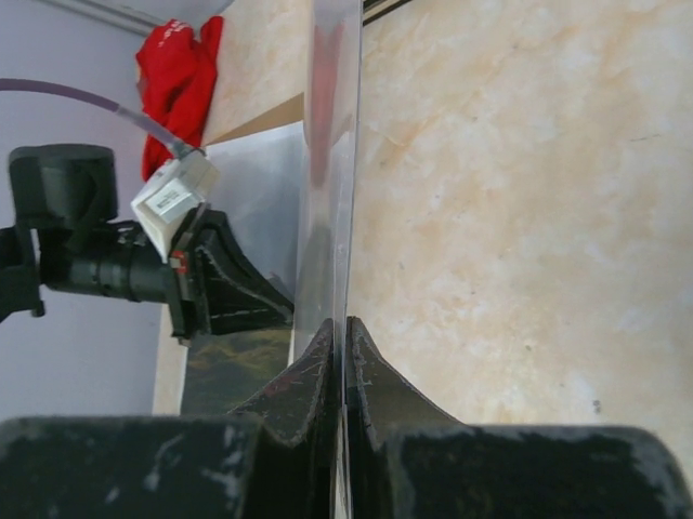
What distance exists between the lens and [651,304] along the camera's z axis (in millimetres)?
206

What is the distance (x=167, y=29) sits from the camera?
0.69m

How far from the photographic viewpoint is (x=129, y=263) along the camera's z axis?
371mm

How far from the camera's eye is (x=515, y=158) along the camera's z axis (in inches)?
10.62

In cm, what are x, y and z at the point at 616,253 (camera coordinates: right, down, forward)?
(13.0, -0.3, 22.0)

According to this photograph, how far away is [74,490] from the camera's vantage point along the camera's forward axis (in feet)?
0.10

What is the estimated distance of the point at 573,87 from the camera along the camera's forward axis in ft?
0.81

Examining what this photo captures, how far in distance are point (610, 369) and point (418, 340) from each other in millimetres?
126

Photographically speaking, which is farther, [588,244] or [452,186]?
[452,186]

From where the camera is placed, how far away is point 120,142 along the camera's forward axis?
31.85 inches

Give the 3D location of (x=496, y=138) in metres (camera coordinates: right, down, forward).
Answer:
(0.091, -0.073, 0.282)

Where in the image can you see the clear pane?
(330, 162)

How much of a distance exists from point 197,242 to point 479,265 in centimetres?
21.1

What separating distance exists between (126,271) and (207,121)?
387 millimetres

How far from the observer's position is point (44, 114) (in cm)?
74.0

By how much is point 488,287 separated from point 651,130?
0.378ft

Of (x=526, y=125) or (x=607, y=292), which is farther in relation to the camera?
(x=526, y=125)

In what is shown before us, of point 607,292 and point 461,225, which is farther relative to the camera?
point 461,225
